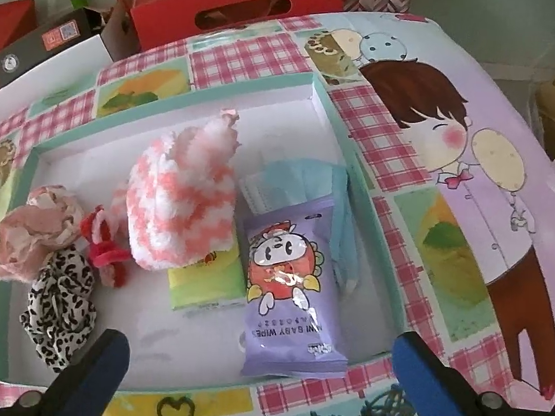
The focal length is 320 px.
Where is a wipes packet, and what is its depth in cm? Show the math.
Pixel: (290, 316)
Edge pixels: (247, 286), (336, 286)
Apparent span = 336 - 247 = 89 px
Physical span ≈ 4.9 cm
Distance from the camera = focal length * physical span / apparent span = 320 * 4.9 / 89 = 17.6 cm
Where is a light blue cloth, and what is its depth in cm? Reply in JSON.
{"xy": [290, 182], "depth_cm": 20.5}
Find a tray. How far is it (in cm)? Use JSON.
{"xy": [287, 113], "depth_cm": 26.1}
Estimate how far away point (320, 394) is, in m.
0.171
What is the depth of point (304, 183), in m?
0.202
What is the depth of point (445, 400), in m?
0.066
